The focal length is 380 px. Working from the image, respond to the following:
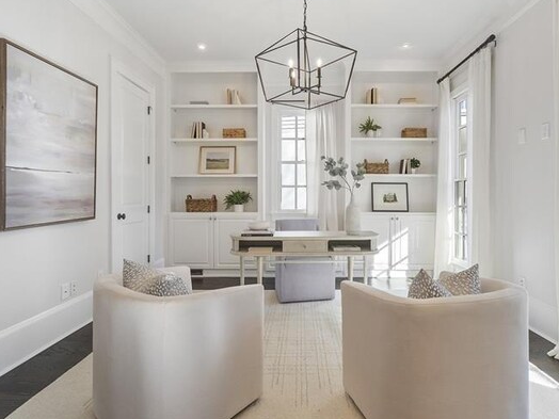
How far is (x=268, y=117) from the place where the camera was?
5.33 metres

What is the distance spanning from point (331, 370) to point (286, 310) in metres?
1.25

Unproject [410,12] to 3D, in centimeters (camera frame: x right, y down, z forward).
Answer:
(124, -187, 352)

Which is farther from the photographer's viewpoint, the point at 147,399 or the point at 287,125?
the point at 287,125

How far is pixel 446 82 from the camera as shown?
453 cm

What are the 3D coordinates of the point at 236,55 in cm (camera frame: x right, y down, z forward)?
(-54, -193, 481)

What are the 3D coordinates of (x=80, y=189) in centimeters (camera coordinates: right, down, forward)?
(-160, -16, 313)

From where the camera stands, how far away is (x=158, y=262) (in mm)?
4934

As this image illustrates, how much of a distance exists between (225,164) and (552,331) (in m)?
4.13

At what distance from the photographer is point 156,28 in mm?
4018

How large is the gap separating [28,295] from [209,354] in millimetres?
1723

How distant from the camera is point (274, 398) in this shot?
77.8 inches

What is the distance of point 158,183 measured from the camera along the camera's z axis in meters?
4.95

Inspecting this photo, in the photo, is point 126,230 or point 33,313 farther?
point 126,230

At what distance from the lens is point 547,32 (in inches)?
109

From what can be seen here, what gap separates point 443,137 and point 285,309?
9.56 feet

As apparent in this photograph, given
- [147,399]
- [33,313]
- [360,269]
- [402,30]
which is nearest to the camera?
[147,399]

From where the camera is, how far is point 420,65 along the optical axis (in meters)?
4.84

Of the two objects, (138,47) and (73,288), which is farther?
(138,47)

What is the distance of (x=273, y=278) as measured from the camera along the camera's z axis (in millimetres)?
5024

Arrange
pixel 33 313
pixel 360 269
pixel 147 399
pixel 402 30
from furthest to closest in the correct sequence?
pixel 360 269
pixel 402 30
pixel 33 313
pixel 147 399

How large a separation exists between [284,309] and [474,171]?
2.34m

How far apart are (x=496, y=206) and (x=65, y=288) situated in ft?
12.6
